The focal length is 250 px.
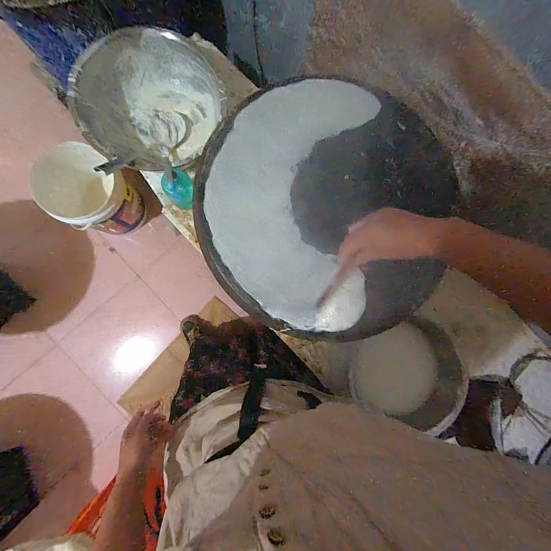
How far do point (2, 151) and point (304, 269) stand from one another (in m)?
2.029

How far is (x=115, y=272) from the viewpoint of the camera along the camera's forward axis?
53.06 inches

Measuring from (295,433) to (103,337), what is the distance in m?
1.466

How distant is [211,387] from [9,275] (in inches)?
52.20

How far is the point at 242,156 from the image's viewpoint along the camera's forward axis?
48.7 cm

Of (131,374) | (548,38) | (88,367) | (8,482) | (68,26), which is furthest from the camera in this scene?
(131,374)

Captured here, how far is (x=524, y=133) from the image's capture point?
46.2cm

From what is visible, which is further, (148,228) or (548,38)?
(148,228)

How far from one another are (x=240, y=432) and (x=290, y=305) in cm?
23.0

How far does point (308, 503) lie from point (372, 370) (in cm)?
37.4

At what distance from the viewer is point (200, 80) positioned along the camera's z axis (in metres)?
0.744

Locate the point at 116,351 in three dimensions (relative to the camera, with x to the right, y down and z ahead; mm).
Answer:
(-926, 443, 1451)

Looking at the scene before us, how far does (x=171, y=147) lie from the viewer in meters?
0.777

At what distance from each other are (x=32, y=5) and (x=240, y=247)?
77.3 cm

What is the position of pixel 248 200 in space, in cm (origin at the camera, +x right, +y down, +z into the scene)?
(-5.3, -14.8, 49.1)

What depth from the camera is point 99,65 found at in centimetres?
70.4

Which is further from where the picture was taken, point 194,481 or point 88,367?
point 88,367

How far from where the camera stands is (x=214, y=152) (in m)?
0.483

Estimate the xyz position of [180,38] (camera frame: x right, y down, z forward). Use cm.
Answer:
(-26.0, -65.2, 68.5)

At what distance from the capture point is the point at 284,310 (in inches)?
19.08

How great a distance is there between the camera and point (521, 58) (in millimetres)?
436

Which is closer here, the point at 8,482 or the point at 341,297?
the point at 341,297

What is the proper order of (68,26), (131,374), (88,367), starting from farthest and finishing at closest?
(131,374) > (88,367) > (68,26)
